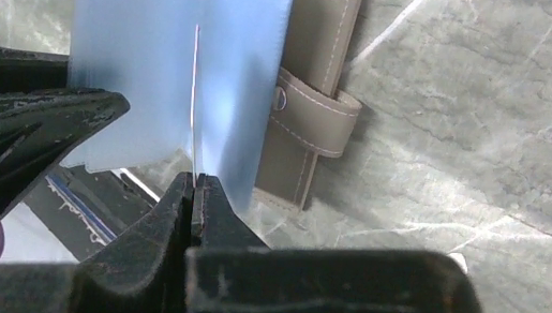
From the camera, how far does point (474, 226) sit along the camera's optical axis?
6.70 inches

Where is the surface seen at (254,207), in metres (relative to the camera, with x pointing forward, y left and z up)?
(0.228, 0.011, -0.024)

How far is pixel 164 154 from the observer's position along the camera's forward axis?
21.7cm

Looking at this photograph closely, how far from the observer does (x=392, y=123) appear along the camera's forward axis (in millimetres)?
173

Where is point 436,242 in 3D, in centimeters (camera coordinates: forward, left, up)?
(18.0, -5.8, -3.1)

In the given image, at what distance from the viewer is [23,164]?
17.2 cm

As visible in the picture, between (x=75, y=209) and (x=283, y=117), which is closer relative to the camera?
(x=283, y=117)

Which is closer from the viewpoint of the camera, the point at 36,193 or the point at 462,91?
the point at 462,91

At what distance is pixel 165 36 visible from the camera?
0.582 ft

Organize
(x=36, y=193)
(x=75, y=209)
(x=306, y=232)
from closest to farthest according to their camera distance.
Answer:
(x=306, y=232), (x=75, y=209), (x=36, y=193)

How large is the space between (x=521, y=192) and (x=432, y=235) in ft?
0.115

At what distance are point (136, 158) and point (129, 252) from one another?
0.133 meters

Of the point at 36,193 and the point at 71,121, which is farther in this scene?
the point at 36,193

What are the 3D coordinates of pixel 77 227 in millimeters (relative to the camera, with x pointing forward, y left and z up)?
(334, 148, -53)

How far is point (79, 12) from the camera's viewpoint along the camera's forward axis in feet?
0.501

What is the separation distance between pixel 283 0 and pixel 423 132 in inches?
2.61

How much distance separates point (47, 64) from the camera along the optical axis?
0.161m

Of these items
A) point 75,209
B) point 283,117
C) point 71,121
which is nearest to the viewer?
point 71,121

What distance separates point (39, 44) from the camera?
296 mm

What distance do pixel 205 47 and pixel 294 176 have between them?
0.065 meters

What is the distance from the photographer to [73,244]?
34.8cm

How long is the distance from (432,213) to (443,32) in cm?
6.5

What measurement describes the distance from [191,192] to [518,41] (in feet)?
0.342
